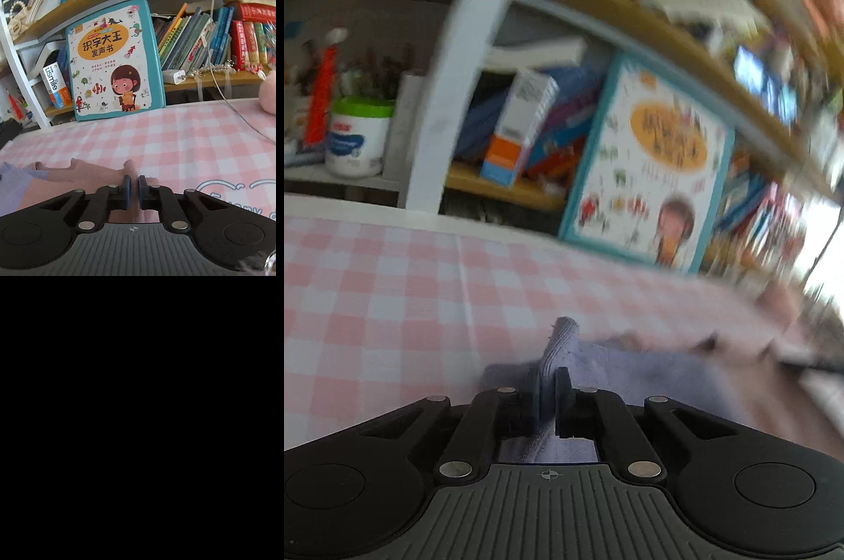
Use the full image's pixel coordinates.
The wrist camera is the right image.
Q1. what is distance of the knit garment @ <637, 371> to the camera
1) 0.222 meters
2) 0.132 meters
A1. 1)

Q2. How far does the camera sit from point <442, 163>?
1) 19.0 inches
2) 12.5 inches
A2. 2)

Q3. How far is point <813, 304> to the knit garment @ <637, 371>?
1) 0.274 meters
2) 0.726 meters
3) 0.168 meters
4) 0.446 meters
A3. 2)

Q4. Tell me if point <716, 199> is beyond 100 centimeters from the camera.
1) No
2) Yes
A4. 1)

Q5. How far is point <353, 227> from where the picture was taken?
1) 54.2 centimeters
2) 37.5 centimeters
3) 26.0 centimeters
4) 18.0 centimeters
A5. 3)

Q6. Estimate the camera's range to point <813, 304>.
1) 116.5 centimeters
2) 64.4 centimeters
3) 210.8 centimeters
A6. 2)

